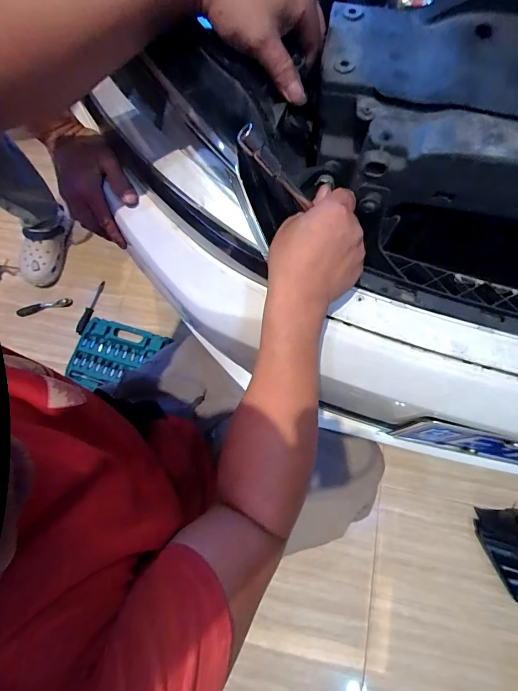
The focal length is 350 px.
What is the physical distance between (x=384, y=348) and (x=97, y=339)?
832 mm

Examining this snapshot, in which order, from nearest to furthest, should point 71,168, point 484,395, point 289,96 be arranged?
1. point 289,96
2. point 484,395
3. point 71,168

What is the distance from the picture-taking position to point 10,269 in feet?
3.46

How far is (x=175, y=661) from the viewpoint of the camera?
19.6 cm

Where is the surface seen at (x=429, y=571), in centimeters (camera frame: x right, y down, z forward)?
(40.0, 53.0, 81.2)

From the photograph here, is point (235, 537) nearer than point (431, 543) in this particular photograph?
Yes

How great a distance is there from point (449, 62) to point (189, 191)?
0.27m

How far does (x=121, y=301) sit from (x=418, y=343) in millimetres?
890

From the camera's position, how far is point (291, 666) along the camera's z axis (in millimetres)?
777

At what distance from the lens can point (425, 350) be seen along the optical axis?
363 mm

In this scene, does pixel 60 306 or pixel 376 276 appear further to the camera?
pixel 60 306

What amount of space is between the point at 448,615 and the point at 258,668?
44.5cm

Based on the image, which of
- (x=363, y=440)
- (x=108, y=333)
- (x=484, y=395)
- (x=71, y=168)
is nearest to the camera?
(x=484, y=395)

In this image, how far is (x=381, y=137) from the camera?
296mm

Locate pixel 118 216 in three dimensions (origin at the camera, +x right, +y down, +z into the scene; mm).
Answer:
(-184, -169, 454)

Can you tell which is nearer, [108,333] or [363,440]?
[363,440]

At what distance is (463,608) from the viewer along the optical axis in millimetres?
786

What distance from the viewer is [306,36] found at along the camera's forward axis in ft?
1.00

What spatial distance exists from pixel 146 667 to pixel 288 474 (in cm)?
15.9

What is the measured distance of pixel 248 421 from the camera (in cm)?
32.2

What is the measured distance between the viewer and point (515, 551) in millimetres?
790

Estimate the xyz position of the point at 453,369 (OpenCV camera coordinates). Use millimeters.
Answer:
(204, 25, 364)

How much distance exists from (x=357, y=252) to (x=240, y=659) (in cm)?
95.1
